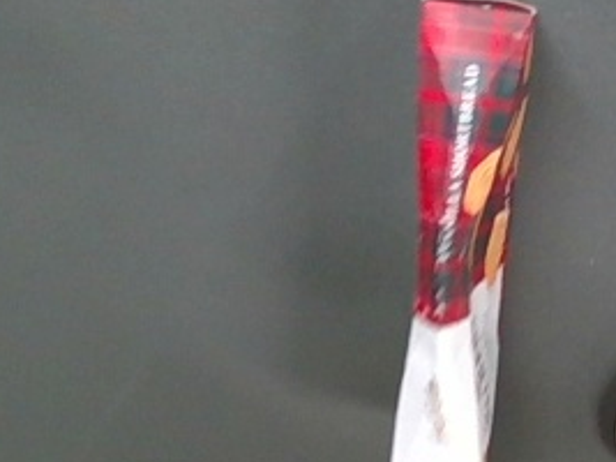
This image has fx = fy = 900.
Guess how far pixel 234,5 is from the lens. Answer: Maybe 0.444 m.
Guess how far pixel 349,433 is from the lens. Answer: Maybe 0.481 m.
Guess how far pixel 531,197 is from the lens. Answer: Maybe 0.435 m.
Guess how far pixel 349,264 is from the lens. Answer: Maybe 0.460 m.
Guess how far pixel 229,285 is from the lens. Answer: Maybe 0.476 m.
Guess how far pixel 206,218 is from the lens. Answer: Maybe 0.470 m.
